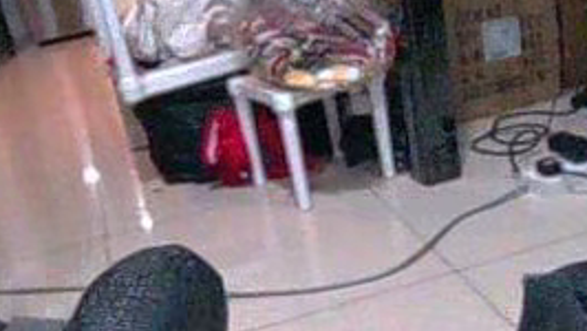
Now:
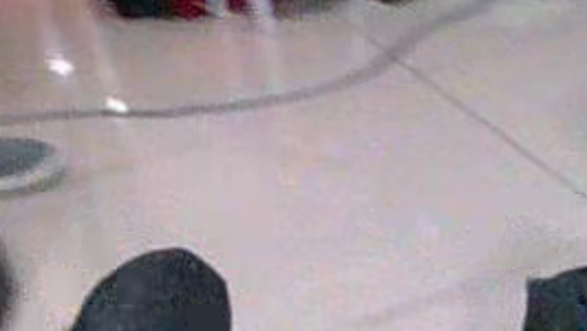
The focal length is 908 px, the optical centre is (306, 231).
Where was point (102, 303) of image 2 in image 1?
on the gripper
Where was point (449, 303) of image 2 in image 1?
out of view
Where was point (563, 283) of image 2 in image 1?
on the gripper
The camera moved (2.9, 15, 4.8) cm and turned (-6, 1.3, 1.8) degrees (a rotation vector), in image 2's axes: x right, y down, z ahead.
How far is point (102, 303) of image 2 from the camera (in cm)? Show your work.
In image 1: it moves with the camera, so can't triangulate
Depth by eye ≈ 8.4 cm
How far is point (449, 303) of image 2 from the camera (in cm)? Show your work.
In image 1: out of view, so can't triangulate
Depth by eye ≈ 92.7 cm
